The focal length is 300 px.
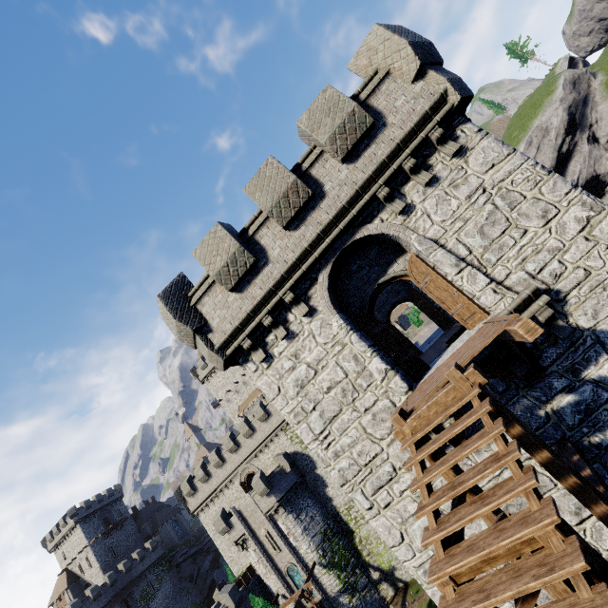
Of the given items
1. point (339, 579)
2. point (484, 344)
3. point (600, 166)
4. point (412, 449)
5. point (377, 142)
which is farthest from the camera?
point (600, 166)

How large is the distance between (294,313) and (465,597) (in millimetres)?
7020

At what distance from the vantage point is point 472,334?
7.73m

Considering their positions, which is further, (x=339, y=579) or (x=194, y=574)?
(x=194, y=574)

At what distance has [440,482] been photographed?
768 centimetres

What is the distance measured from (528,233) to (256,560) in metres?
40.6

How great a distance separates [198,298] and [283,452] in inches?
1231

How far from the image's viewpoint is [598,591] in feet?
8.58

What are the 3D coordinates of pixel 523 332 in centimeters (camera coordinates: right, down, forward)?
(376, 49, 519)

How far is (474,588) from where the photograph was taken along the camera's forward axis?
11.1ft

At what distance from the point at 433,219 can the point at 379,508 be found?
790 centimetres

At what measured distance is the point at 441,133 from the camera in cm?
810

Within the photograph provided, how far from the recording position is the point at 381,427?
8.27 metres

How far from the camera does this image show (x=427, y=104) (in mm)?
8148

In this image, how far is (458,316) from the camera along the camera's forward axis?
344 inches

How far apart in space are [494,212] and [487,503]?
685 centimetres

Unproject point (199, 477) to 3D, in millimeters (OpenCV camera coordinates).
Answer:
(-13683, 22599, 39625)

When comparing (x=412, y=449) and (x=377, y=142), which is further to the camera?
(x=377, y=142)

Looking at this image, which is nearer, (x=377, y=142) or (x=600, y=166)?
(x=377, y=142)

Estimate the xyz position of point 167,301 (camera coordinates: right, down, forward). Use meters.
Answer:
(-4.46, -0.08, 9.95)

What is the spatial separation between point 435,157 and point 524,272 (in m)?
3.86

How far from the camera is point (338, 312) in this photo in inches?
361

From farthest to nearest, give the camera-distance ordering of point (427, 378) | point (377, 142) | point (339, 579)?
point (339, 579)
point (377, 142)
point (427, 378)
